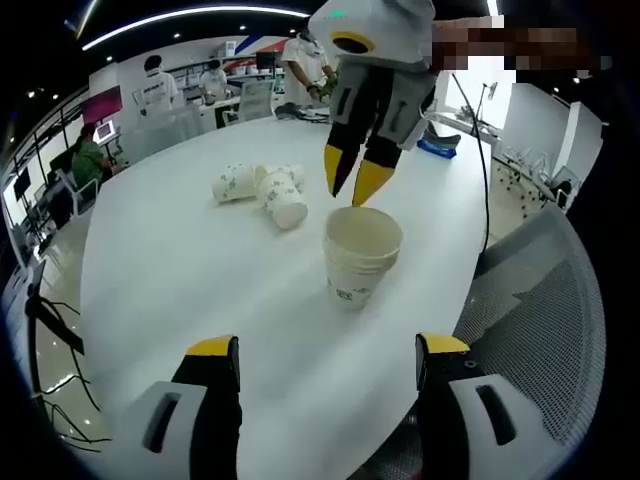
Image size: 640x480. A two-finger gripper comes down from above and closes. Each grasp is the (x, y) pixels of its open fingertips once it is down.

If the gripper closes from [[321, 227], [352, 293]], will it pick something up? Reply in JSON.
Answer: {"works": false, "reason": "blocked"}

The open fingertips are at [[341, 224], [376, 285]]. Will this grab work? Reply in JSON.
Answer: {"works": false, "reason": "blocked"}

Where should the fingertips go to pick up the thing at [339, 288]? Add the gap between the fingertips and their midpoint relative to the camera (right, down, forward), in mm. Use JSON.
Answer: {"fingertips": [[316, 244], [401, 263]], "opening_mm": 88, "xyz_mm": [33, 13, 207]}

